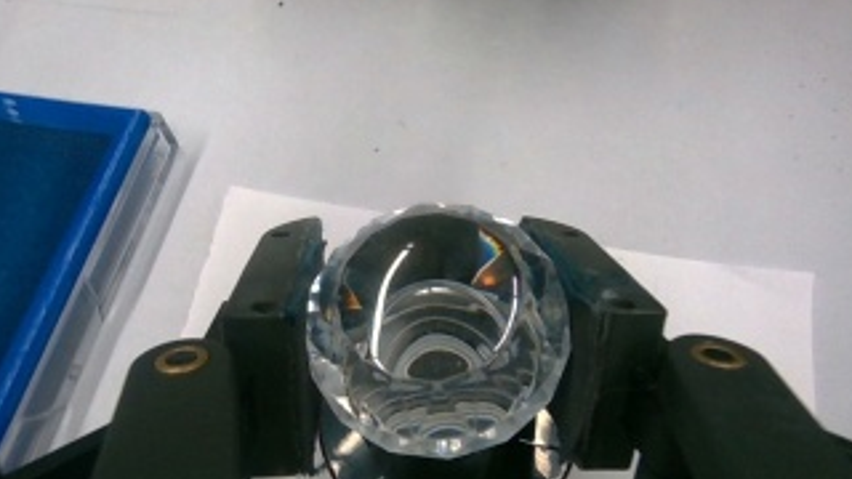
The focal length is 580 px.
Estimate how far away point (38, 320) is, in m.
0.132
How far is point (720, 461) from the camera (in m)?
0.061
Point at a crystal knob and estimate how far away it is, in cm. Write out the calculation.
Pixel: (440, 347)
Endpoints: (437, 206), (437, 456)
Size in the image = 456 - 206 = 250 px
Actual size ≈ 4.1 cm
Distance = focal length · actual size / size in the image = 580 · 4.1 / 250 = 9.5 cm
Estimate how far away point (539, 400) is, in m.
0.087
